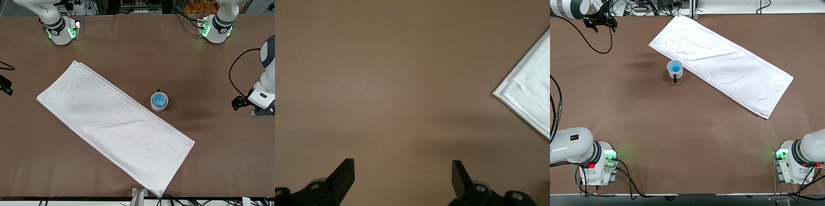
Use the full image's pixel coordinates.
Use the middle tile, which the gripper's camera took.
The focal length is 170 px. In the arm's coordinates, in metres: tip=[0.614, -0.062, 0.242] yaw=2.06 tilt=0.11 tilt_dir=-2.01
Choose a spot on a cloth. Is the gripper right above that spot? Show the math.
Cloth: at (532, 99)
Going straight down, the gripper lands at: (416, 132)
Gap right in the picture ≈ 0.257 m
Gap up in the picture ≈ 0.070 m
Picture right, in the arm's axes = (cos(yaw), sin(yaw)) = (cos(2.06), sin(2.06)) = (-0.470, 0.883)
Picture up, in the arm's axes = (-sin(yaw), cos(yaw)) = (-0.883, -0.470)
Move = gap right × picture right + gap up × picture up = 0.257 × (-0.470, 0.883) + 0.070 × (-0.883, -0.470) = (-0.183, 0.194) m
Goal = tip + move = (0.614, -0.062) + (-0.183, 0.194) = (0.431, 0.132) m
Length of the move = √((-0.183)² + 0.194²) = 0.267 m
Lined up (within 0.02 m)? 0.267 ≥ 0.02, so no
